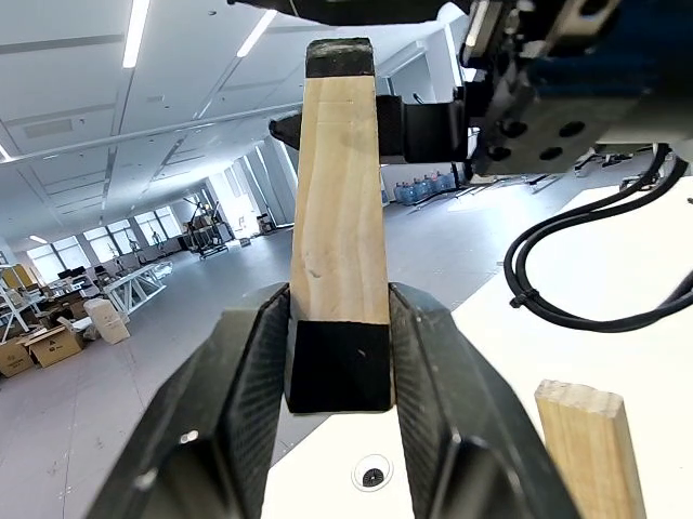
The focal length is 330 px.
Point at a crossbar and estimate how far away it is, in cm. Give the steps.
Position in the image: (337, 196)
Edges: (295, 227), (384, 224)
Size in pixels = √((384 − 295)² + (227 − 224)²) = 89 px
Physical size ≈ 2.9 cm
Depth = focal length × physical size / size in pixels = 330 × 2.9 / 89 = 10.8 cm
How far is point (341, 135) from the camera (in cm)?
11.5
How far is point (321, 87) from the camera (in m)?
0.122
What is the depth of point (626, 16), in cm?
10.8
